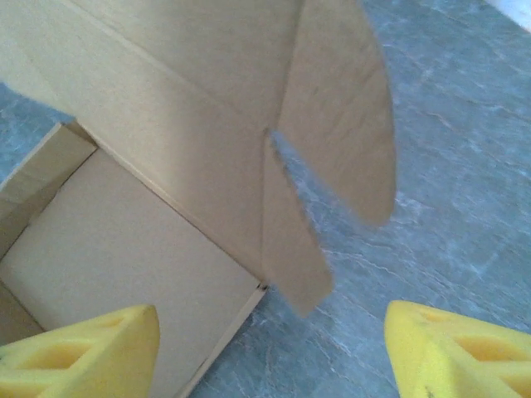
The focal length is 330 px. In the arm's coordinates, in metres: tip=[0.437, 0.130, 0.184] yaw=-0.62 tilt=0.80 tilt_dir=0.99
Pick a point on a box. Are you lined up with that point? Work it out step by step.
Box: pixel (159, 202)
Going straight down, the gripper lands at: (278, 315)
Offset right in the image ≈ -0.101 m
Offset up in the image ≈ 0.091 m
Image right, in the arm's axes = (cos(yaw), sin(yaw)) = (cos(-0.62), sin(-0.62)) = (0.814, -0.581)
Image up, in the arm's axes = (-sin(yaw), cos(yaw)) = (0.581, 0.814)
Move = offset right × image right + offset up × image up = -0.101 × (0.814, -0.581) + 0.091 × (0.581, 0.814) = (-0.029, 0.133) m
New position = tip + move = (0.437, 0.130) + (-0.029, 0.133) = (0.408, 0.263) m
Distance to move = √((-0.029)² + 0.133²) = 0.136 m
Lined up (within 0.02 m)? 0.136 ≥ 0.02, so no
